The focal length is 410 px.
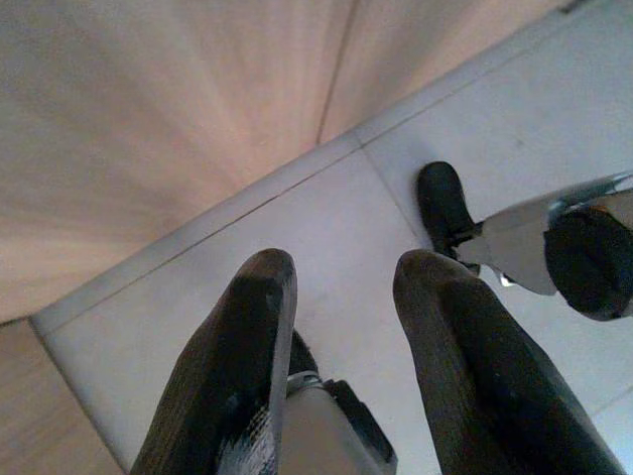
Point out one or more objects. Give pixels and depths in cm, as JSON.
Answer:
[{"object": "tiled floor", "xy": [325, 207], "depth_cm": 63.9}]

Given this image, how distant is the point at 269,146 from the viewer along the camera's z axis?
46.7cm

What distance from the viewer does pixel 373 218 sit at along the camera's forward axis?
2.124 ft

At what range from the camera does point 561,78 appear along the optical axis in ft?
2.194

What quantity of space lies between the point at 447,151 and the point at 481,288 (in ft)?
2.054

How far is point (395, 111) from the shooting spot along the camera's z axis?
0.648 metres

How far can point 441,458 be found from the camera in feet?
0.248

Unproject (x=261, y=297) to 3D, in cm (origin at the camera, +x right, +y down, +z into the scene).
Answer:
(-1.0, 1.0, 7.1)

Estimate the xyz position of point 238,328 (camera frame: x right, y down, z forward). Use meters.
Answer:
(-0.012, 0.014, 0.065)

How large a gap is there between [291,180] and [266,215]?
6.7 centimetres

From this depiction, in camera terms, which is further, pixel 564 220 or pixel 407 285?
pixel 564 220

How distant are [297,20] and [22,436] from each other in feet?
1.762

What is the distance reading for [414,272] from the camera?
0.296 feet

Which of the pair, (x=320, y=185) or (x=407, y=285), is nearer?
(x=407, y=285)

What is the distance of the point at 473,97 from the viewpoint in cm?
65.6

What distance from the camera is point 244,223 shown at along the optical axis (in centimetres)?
62.4

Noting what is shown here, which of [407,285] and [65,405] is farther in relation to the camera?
[65,405]

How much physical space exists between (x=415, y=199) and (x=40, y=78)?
0.565m
